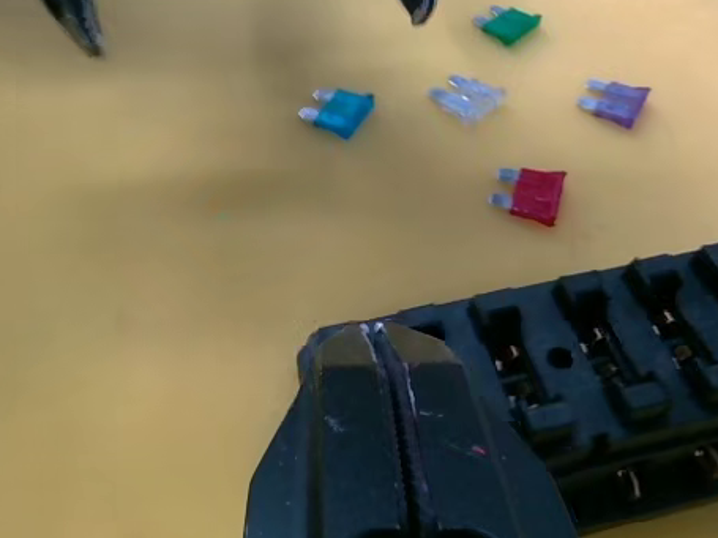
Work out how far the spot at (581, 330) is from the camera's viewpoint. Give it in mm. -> 122 millimeters
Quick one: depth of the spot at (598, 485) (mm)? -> 122 millimeters
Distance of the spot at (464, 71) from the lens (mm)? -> 218 millimeters
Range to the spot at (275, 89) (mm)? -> 209 millimeters
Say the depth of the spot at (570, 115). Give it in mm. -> 207 millimeters
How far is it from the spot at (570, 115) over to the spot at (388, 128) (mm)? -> 60 millimeters
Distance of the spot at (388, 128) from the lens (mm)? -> 200 millimeters
